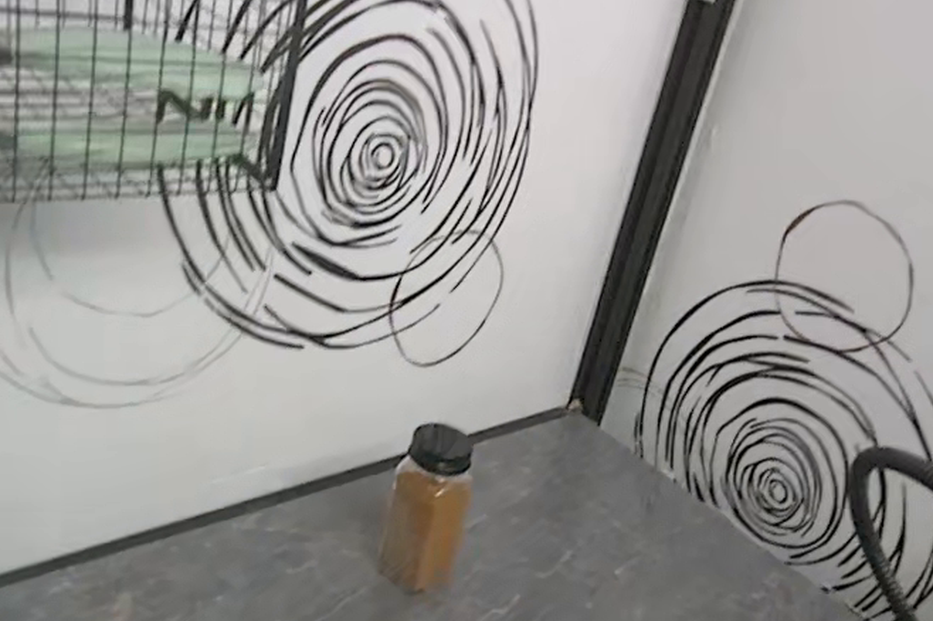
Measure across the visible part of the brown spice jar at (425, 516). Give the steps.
Real size ≈ 11.3 cm
Edges: (411, 589), (445, 425)
Apparent size = √((445 − 411)² + (589 − 425)²) = 167 px
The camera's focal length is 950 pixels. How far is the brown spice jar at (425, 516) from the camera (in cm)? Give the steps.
Distance = focal length × real size / apparent size = 950 × 11.3 / 167 = 64.3 cm
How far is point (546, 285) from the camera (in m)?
0.883
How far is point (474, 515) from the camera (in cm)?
76.3
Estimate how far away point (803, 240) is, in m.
0.815
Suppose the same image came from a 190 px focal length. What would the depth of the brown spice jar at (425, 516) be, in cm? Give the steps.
Distance = focal length × real size / apparent size = 190 × 11.3 / 167 = 12.9 cm
